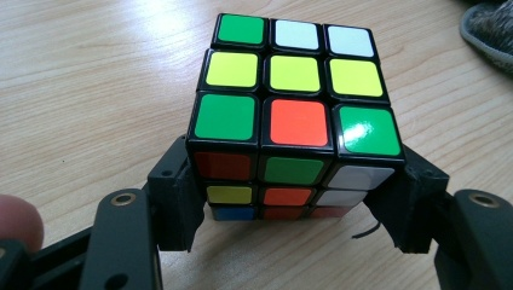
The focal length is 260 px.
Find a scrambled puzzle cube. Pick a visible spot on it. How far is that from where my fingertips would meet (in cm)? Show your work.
Where the fingertips would meet: at (279, 149), depth ≈ 11.2 cm
Scrambled puzzle cube: at (294, 144), depth ≈ 6.4 cm
Forward = object depth − fingertip depth = 6.4 − 11.2 = -4.8 cm
Right of the fingertips ≈ -0.1 cm
Down from the fingertips ≈ -0.2 cm
Straight-line distance = √(forward² + right² + down²) = √((-4.8)² + (-0.1)² + (-0.2)²) = 4.8 cm
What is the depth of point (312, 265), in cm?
10.3
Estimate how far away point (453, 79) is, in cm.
16.3
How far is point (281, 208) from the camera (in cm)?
8.9
